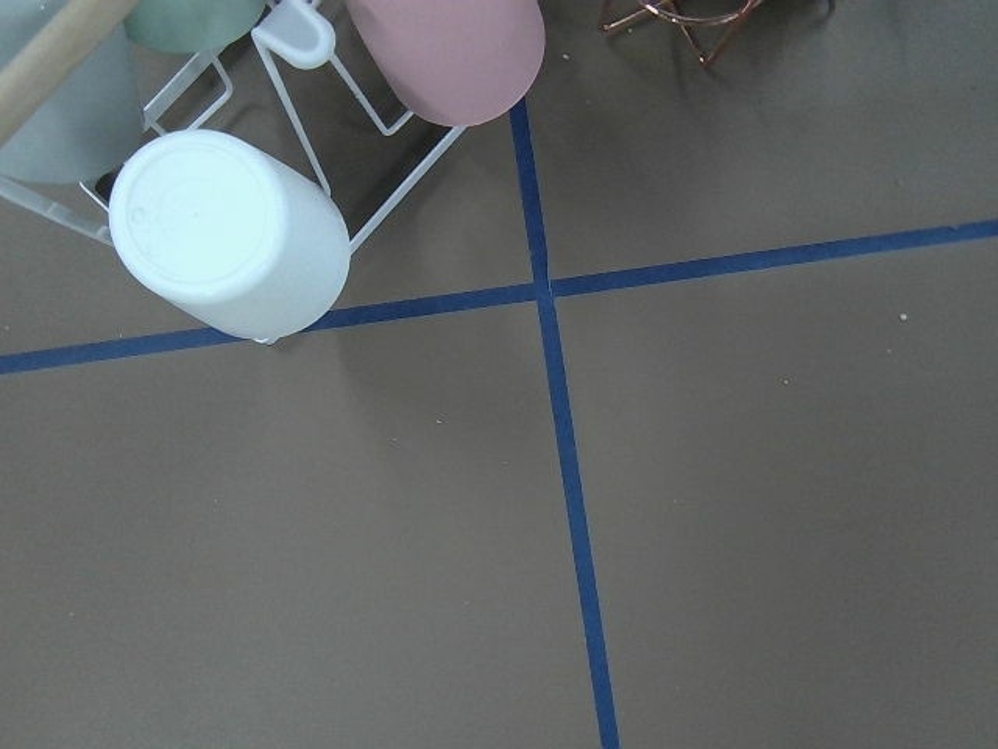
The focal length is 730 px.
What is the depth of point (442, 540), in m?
0.394
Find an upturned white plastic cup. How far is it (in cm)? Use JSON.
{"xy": [230, 236], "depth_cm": 23.4}
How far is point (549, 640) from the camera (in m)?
0.395
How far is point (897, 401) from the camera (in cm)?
40.3
